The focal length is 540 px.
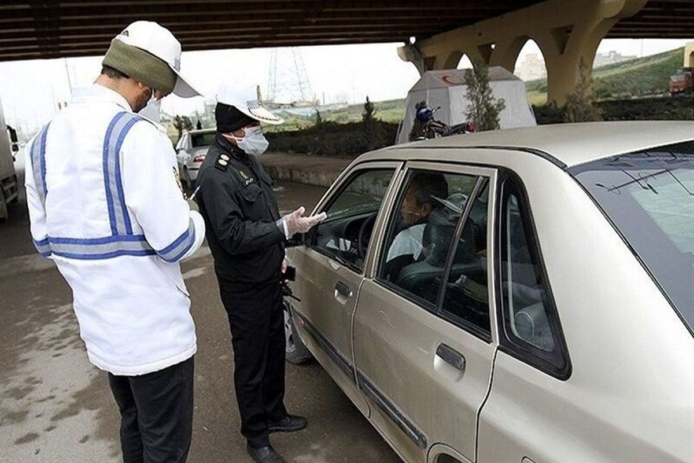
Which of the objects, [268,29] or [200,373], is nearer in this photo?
[200,373]

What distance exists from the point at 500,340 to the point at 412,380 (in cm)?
48

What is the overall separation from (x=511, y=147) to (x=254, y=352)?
1.60 meters

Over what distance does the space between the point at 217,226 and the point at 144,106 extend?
713 mm

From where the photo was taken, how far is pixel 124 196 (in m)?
1.70

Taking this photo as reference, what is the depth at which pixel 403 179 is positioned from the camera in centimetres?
240

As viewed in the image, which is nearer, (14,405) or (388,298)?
(388,298)

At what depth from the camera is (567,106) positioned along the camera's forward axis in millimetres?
15094

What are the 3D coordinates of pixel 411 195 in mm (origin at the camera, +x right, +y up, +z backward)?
(286, 160, -2408)

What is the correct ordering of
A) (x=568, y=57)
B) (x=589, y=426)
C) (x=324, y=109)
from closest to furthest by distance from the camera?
(x=589, y=426), (x=568, y=57), (x=324, y=109)

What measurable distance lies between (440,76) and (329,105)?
25249mm

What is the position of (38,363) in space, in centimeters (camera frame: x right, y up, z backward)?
(-251, -107, -441)

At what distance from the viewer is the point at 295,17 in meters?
22.1

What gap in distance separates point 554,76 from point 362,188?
2433 cm

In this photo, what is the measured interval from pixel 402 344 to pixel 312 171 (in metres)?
11.7

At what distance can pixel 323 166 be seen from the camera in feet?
46.0

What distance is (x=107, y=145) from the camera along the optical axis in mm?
1674

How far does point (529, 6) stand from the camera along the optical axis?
22.9m

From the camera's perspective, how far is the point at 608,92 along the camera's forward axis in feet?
102

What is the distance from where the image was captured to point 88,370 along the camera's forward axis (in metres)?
4.20

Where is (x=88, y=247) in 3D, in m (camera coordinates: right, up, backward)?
(-0.83, -0.05, -1.74)

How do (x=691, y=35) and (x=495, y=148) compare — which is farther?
(x=691, y=35)

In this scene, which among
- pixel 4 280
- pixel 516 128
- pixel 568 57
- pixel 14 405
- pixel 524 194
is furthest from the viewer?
pixel 568 57
